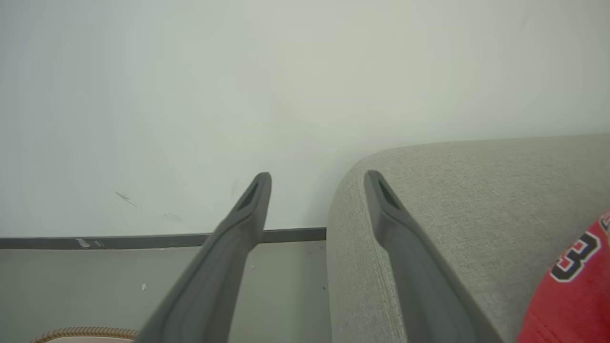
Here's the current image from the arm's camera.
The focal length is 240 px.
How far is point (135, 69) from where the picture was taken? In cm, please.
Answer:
Looks like 36.0 centimeters.
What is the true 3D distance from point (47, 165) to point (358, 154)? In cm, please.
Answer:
That's roughly 64.1 centimeters.
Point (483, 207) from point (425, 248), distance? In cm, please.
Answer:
About 17.1 centimeters.
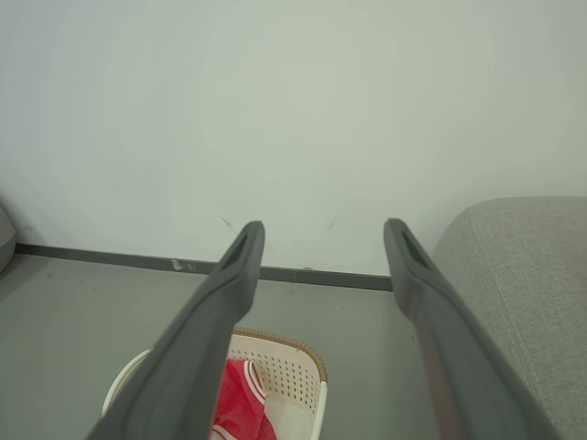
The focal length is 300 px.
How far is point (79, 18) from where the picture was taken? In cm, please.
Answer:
Looks like 55.3 centimeters.
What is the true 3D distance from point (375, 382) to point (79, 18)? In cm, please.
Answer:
That's roughly 87.2 centimeters.
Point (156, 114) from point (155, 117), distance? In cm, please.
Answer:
About 0.8 centimeters.
